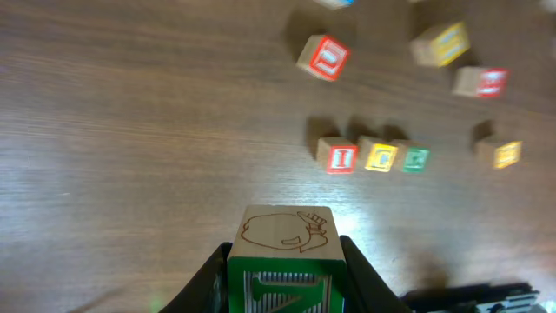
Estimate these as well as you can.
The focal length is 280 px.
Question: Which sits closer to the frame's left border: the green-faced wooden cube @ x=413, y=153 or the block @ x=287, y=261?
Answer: The block

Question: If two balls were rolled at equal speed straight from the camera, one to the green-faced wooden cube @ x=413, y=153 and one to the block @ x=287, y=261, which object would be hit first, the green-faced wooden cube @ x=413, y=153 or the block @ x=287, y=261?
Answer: The block

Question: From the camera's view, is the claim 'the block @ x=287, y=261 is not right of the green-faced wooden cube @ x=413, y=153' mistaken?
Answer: No

